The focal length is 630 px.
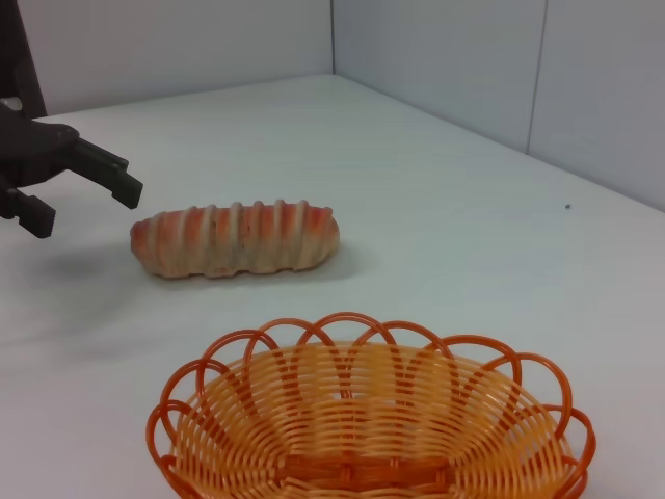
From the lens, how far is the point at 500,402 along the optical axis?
28.4 cm

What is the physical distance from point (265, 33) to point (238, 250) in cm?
58.7

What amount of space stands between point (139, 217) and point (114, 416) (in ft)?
0.81

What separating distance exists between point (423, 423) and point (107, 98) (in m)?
0.73

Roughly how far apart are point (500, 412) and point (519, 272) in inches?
6.85

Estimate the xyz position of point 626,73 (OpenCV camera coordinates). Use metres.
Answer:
(0.235, -0.145, 0.520)

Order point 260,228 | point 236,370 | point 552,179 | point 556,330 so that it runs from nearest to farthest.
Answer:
point 236,370 < point 556,330 < point 260,228 < point 552,179

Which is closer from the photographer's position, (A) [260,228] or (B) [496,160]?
(A) [260,228]

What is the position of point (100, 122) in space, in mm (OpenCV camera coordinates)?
(-298, -160, 790)

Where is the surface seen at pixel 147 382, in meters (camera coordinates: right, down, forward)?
(-0.106, 0.072, 0.348)

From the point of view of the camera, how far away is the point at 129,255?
47.9cm

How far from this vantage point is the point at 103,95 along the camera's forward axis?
2.829ft

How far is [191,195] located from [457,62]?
1.119 feet

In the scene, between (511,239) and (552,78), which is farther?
(552,78)

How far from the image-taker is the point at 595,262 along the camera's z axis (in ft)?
1.47

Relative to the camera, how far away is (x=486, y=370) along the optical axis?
295 mm

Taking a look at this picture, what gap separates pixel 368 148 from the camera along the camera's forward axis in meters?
0.68

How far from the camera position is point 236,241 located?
42.7 cm

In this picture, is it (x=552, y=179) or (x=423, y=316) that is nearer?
(x=423, y=316)

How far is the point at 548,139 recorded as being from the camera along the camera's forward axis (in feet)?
2.03

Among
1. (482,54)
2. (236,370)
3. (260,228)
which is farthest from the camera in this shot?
(482,54)

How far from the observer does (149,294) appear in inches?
16.83

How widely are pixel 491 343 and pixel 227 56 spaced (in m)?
0.74
